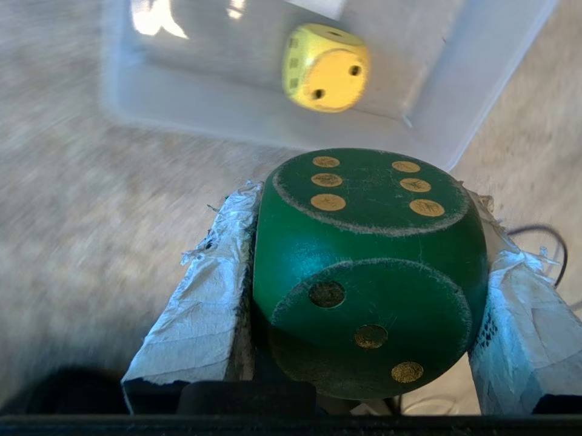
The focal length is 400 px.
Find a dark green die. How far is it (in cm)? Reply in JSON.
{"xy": [368, 272], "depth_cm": 7.8}
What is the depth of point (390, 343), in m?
0.088
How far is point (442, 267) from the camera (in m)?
0.080
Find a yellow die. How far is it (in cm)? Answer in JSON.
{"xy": [325, 67], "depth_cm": 27.1}
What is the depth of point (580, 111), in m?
0.471
